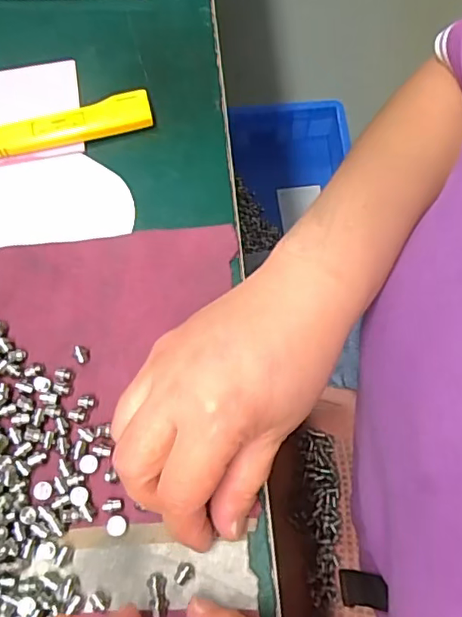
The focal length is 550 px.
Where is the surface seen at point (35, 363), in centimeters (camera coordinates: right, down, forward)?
(-10.0, 2.8, 28.2)

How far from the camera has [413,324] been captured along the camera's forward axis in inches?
9.51

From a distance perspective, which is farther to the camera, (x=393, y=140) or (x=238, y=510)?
(x=393, y=140)

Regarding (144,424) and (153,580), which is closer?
(144,424)

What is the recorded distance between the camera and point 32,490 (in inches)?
10.27

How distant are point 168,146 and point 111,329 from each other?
0.378 feet

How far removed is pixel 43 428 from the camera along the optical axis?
10.66 inches

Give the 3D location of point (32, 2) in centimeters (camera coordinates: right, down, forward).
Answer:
(-13.0, -20.0, 35.9)

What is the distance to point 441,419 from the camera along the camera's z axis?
225 millimetres

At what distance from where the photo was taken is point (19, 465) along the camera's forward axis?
26.4cm

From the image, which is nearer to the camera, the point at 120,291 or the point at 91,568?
the point at 91,568

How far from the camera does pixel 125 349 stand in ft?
0.934

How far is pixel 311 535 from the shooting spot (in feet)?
1.577

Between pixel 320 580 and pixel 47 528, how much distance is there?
296mm

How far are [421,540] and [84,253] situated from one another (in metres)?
0.212

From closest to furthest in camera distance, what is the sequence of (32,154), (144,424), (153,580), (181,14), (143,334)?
(144,424), (153,580), (143,334), (32,154), (181,14)

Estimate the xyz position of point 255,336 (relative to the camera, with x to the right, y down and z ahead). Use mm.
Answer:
(10, 11, 228)

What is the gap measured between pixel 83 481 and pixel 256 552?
0.087 metres

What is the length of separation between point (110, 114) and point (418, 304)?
0.669 ft

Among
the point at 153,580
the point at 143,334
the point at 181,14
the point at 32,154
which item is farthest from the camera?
the point at 181,14

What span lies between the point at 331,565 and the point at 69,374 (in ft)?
1.043

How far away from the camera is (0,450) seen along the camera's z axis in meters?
0.267

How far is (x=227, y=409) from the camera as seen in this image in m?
0.211
